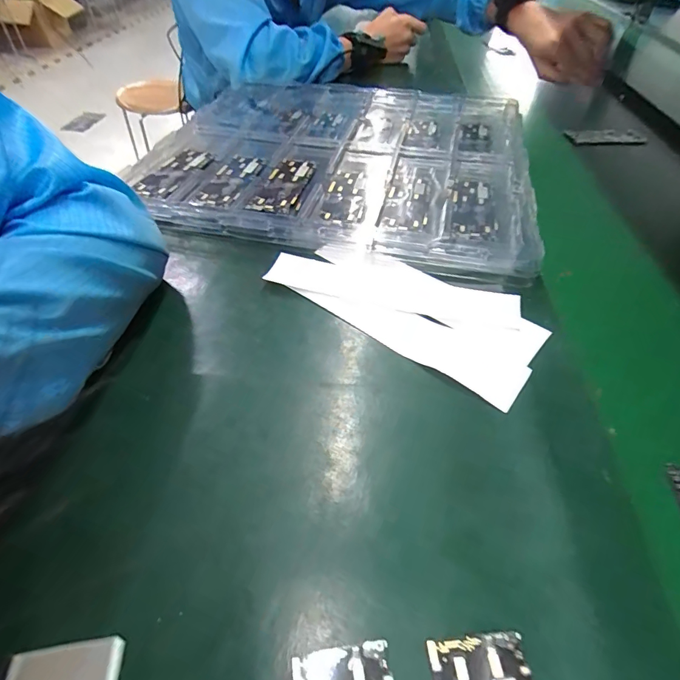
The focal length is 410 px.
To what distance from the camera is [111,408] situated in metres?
0.268

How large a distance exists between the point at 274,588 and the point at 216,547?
0.122 feet

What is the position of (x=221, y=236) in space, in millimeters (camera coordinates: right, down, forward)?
(-114, -100, 396)

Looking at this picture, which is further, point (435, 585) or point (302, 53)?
point (302, 53)

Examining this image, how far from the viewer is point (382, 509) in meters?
0.234

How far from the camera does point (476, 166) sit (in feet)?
1.609

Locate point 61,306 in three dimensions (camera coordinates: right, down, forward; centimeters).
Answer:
(-15.6, -1.9, 22.9)

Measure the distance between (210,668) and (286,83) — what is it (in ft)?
2.402

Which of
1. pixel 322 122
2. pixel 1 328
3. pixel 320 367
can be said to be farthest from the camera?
pixel 322 122

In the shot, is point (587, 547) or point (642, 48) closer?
point (587, 547)

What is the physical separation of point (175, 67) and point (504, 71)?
91.8 centimetres

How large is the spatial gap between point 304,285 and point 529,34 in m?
0.608

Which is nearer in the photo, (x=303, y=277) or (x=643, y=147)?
(x=303, y=277)

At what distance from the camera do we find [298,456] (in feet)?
0.835

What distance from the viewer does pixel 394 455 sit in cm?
25.7

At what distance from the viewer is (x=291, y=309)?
13.59 inches

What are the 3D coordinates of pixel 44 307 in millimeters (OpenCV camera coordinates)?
(-159, -18, 221)

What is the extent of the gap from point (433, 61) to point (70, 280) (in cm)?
92.6

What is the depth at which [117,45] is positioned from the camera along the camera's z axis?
47.02 inches

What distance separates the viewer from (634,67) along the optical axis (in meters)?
1.123

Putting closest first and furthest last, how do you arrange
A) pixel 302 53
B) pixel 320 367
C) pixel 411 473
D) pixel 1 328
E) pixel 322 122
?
pixel 1 328, pixel 411 473, pixel 320 367, pixel 322 122, pixel 302 53

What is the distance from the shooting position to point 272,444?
26.0 cm

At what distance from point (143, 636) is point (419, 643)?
0.128 meters
